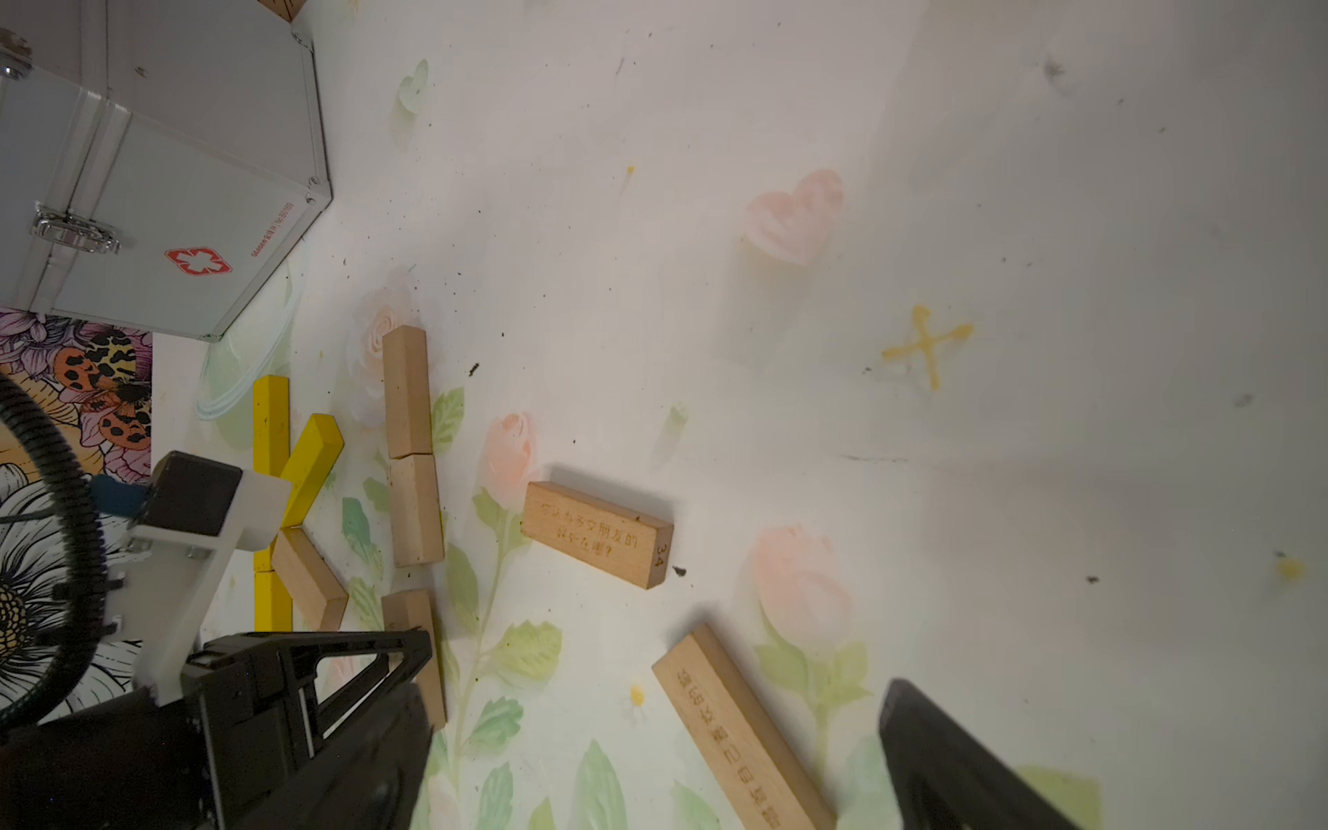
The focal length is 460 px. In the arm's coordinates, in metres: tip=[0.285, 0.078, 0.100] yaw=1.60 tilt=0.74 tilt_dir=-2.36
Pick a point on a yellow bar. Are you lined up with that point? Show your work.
Yellow bar: at (272, 431)
Spot straight below the gripper: (788, 589)
Gap right in the picture: about -0.416 m
Gap up in the picture: about 0.065 m
Picture right, in the arm's axes = (cos(yaw), sin(yaw)) = (cos(1.60), sin(1.60)) = (-0.029, 1.000)
Picture up, in the arm's axes = (-sin(yaw), cos(yaw)) = (-1.000, -0.029)
Move = gap right * picture right + gap up * picture up = -0.416 * (-0.029, 1.000) + 0.065 * (-1.000, -0.029) = (-0.053, -0.418) m
New position = tip + move = (0.285, 0.078) + (-0.053, -0.418) = (0.232, -0.340) m
Distance to move = sqrt((-0.053)^2 + (-0.418)^2) = 0.421 m
Lined up (within 0.02 m)? 0.421 >= 0.02, so no
